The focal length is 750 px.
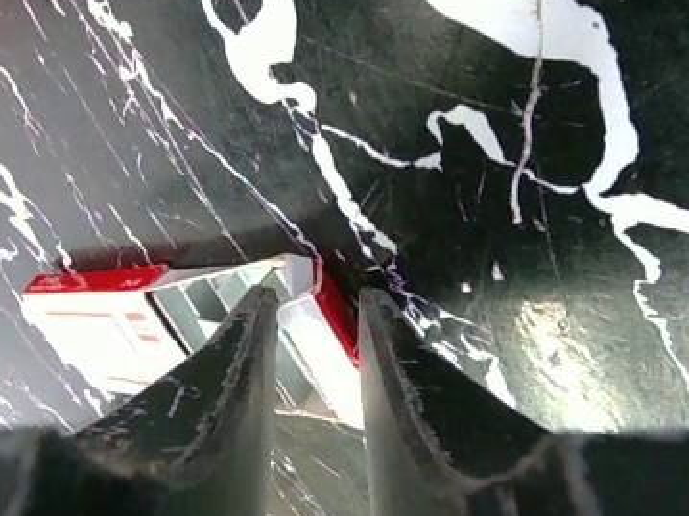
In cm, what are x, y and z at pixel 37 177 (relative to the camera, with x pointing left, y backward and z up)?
(8.2, -19.7, 2.1)

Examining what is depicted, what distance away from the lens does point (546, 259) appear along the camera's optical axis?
12.0cm

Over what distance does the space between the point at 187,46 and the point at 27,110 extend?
6.6cm

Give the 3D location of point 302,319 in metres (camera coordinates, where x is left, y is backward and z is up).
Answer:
(0.009, -0.163, -0.013)

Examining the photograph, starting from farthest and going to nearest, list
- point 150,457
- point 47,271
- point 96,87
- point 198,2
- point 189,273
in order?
point 47,271 > point 189,273 > point 96,87 > point 198,2 > point 150,457

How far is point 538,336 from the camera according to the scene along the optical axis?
13.2 cm

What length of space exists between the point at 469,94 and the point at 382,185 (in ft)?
0.087

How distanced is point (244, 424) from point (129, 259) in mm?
108

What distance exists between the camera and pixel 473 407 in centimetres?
8.8

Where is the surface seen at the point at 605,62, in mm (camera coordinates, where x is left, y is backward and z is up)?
(-33, -93, 25)

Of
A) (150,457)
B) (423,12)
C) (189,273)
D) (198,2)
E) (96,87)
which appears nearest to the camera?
(150,457)

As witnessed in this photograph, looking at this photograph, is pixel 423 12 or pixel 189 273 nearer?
pixel 423 12

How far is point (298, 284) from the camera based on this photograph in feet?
0.505

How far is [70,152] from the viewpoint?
0.180 m

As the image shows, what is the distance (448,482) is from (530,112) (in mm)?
60

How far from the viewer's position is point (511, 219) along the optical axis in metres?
0.118

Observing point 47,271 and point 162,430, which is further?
point 47,271

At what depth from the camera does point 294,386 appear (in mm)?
189

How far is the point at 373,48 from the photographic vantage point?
111mm

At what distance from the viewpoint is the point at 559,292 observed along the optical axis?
0.123 meters

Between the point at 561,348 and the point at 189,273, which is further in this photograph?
the point at 189,273

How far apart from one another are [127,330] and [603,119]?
0.147 m

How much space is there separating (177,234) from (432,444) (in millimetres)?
113
